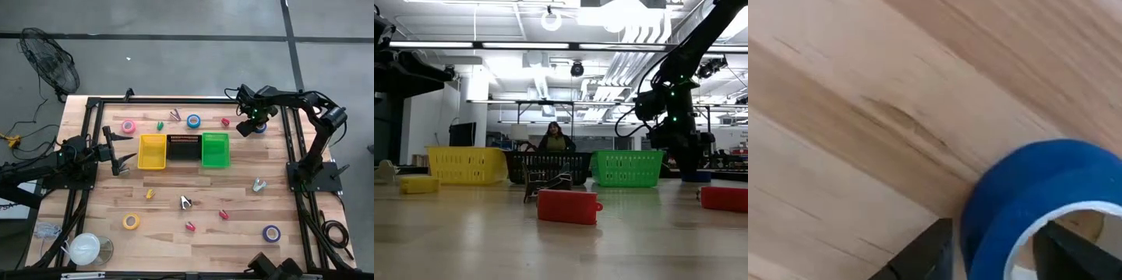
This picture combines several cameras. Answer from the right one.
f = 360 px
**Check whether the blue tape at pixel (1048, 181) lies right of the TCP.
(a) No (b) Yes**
(b) Yes

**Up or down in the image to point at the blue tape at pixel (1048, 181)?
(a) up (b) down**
(a) up

